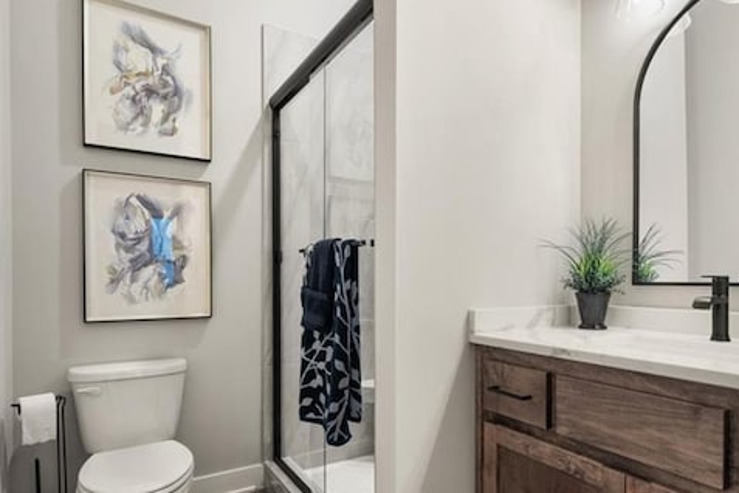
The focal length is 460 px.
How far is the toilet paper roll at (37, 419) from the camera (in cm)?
181.0
